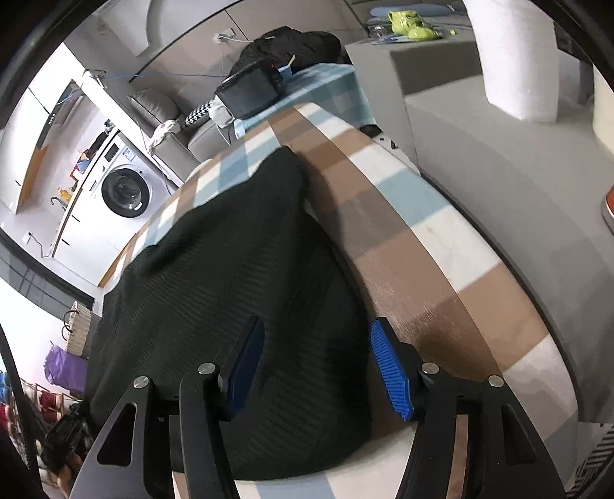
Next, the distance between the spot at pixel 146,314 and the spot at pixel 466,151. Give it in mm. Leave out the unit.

439

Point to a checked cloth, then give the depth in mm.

441,245, 161 millimetres

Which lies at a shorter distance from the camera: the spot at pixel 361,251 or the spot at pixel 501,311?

spot at pixel 501,311

